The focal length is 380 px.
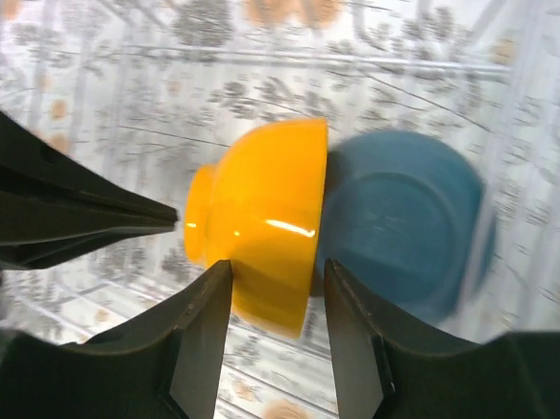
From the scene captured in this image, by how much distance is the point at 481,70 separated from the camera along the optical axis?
21.8 centimetres

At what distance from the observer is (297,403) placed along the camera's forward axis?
26.1cm

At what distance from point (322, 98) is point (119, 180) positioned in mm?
195

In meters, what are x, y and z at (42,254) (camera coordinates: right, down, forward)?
(-0.118, 0.023, 0.186)

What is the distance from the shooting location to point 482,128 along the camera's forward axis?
0.711ft

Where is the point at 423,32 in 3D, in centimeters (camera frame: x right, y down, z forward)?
(8.8, -10.9, 23.2)

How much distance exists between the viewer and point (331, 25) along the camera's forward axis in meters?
0.256

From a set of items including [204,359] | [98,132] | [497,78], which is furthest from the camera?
[98,132]

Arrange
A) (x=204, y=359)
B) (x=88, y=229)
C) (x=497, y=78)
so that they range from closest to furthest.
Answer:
(x=204, y=359) < (x=88, y=229) < (x=497, y=78)

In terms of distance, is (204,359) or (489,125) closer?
(204,359)

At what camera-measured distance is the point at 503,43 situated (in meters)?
0.213

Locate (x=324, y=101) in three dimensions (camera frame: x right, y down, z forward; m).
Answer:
(0.030, -0.073, 0.257)

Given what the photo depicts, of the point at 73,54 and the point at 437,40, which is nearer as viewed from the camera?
the point at 437,40

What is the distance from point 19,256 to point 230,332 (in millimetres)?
155

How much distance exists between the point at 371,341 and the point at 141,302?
29.2cm

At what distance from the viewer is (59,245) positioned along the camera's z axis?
7.33 inches

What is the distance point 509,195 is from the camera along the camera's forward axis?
0.210 m

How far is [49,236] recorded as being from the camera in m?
0.156

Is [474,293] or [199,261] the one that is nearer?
[199,261]

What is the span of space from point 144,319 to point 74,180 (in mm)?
110

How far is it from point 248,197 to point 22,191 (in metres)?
0.092

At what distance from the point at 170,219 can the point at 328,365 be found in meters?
0.143

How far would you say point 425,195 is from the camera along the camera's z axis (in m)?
0.202
